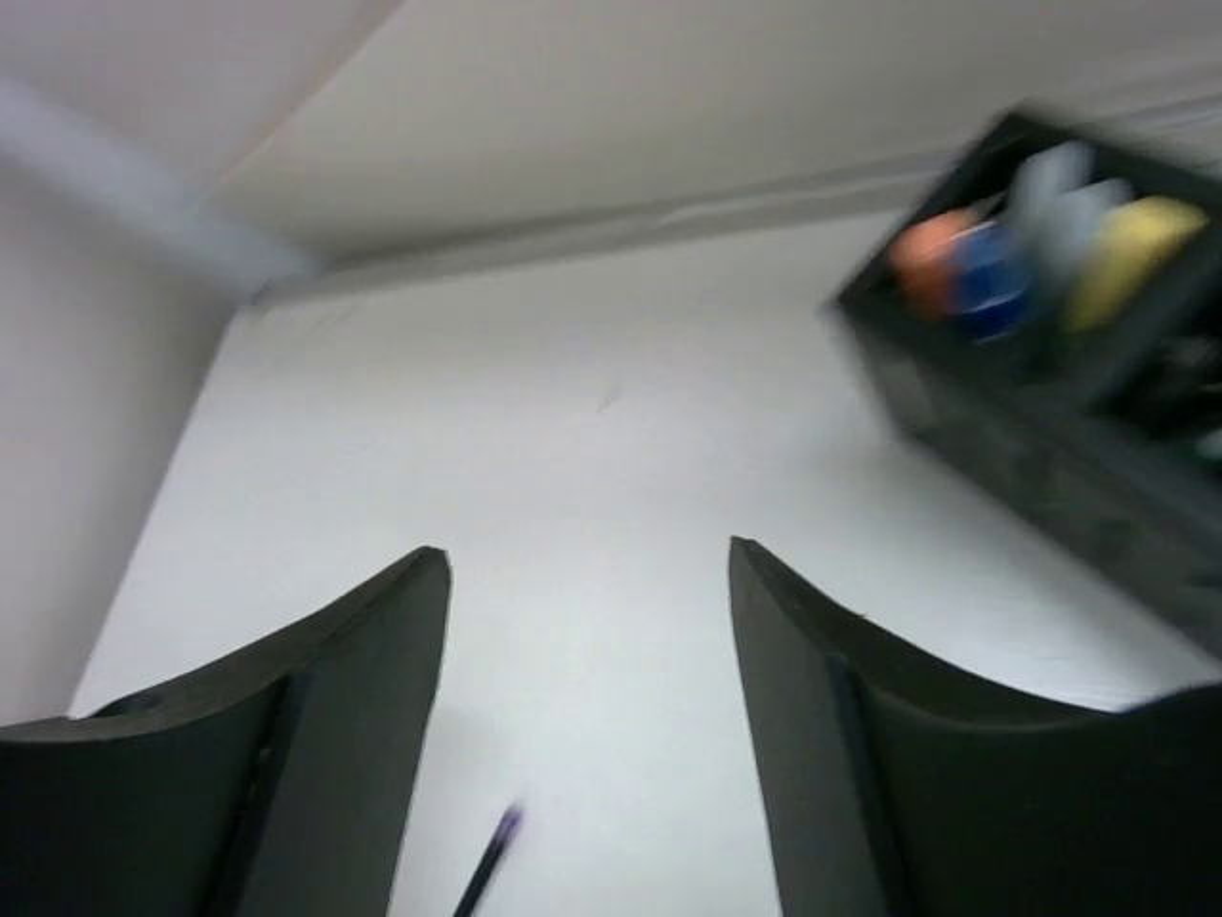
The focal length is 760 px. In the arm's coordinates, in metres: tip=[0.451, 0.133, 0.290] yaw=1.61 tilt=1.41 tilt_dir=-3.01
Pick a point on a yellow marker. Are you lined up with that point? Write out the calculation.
Yellow marker: pixel (1142, 230)
Going straight down, the gripper lands at: (883, 746)
Error right in the image ≈ 0.138 m
Error up in the image ≈ 0.132 m
Image right, in the arm's axes = (cos(yaw), sin(yaw)) = (cos(1.61), sin(1.61)) = (-0.039, 0.999)
Image up, in the arm's axes = (-sin(yaw), cos(yaw)) = (-0.999, -0.039)
Move = error right × image right + error up × image up = 0.138 × (-0.039, 0.999) + 0.132 × (-0.999, -0.039) = (-0.137, 0.133) m
Target = tip + move = (0.451, 0.133) + (-0.137, 0.133) = (0.314, 0.266) m
Distance to move = √((-0.137)² + 0.133²) = 0.191 m
Lined up (within 0.02 m)? 0.191 ≥ 0.02, so no
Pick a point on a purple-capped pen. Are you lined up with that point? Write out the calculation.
Purple-capped pen: pixel (510, 820)
Going straight down, the gripper lands at: (883, 746)
Error right in the image ≈ -0.214 m
Error up in the image ≈ -0.022 m
Image right, in the arm's axes = (cos(yaw), sin(yaw)) = (cos(1.61), sin(1.61)) = (-0.039, 0.999)
Image up, in the arm's axes = (-sin(yaw), cos(yaw)) = (-0.999, -0.039)
Move = error right × image right + error up × image up = -0.214 × (-0.039, 0.999) + (-0.022) × (-0.999, -0.039) = (0.030, -0.213) m
Target = tip + move = (0.451, 0.133) + (0.030, -0.213) = (0.481, -0.080) m
Distance to move = √(0.030² + (-0.213)²) = 0.215 m
Lined up (within 0.02 m)? 0.215 ≥ 0.02, so no
